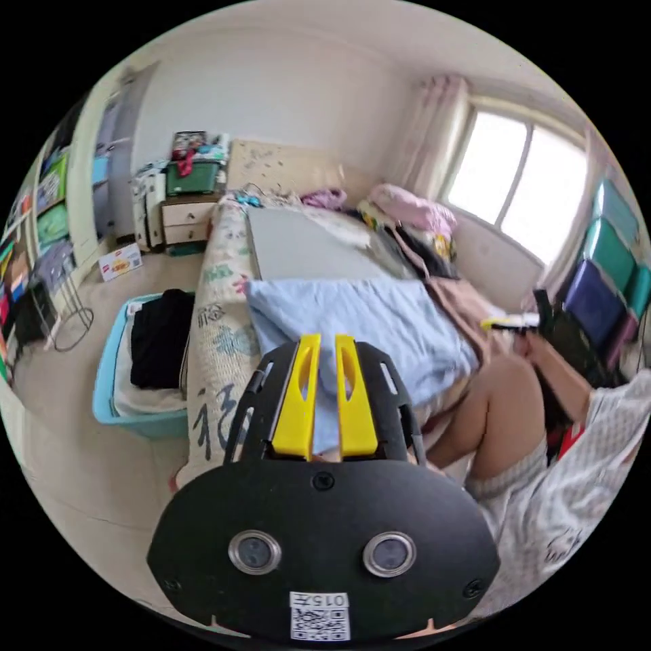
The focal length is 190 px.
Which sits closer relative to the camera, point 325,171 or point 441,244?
point 441,244

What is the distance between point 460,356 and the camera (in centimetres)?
49.6

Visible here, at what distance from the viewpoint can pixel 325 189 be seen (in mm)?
1936

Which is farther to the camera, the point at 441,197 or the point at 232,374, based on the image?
the point at 441,197

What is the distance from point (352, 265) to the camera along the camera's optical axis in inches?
29.72

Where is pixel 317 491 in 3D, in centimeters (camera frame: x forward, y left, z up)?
(4.2, 0.3, -4.5)

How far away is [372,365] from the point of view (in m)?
0.095

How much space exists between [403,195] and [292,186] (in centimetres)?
124.7

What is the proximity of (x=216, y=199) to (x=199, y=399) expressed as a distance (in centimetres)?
184.3

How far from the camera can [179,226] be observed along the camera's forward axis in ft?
4.034

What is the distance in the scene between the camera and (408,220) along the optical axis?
1.427 m

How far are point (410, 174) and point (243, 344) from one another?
2.700 m

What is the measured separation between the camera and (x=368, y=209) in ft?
5.864

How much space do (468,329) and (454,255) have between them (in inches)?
61.69

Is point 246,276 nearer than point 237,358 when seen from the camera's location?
No

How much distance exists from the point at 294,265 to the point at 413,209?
1.392m

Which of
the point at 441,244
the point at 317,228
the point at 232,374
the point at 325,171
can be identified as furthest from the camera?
the point at 325,171

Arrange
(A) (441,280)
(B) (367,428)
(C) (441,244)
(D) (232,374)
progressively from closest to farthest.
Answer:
(B) (367,428), (D) (232,374), (A) (441,280), (C) (441,244)

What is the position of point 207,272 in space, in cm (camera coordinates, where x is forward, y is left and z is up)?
(52.1, 38.8, 18.7)

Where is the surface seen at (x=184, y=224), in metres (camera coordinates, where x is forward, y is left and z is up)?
(1.240, 1.276, 0.953)

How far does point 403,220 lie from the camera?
4.858ft

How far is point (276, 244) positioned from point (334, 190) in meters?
1.836

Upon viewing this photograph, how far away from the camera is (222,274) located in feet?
1.659
